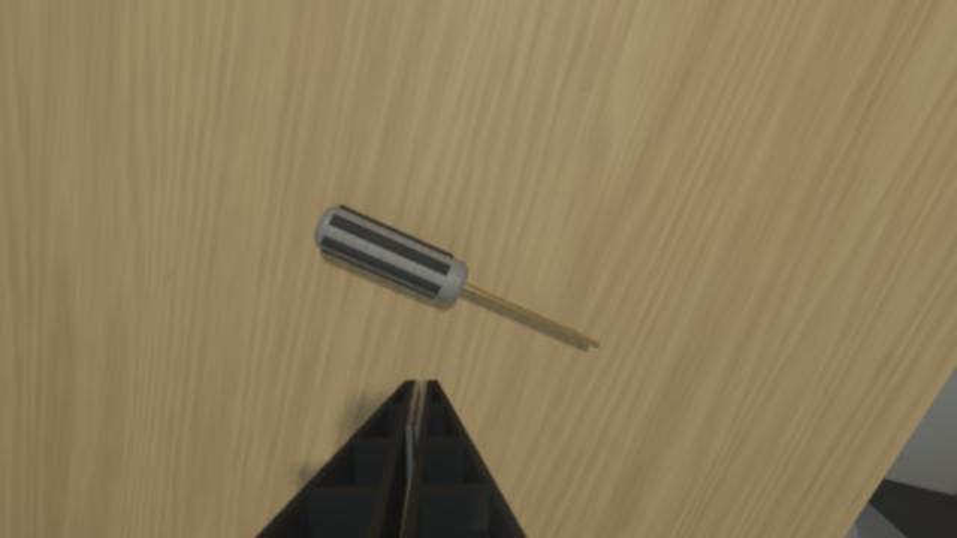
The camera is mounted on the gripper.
gripper-frame in-plane end effector move to the screwdriver (mm; count left and up as positive): +12, +18
axial distance tip to the screwdriver (mm): 94
jaw alignment to the surface at (x=778, y=50) (mm; count left and up as positive): -159, +113
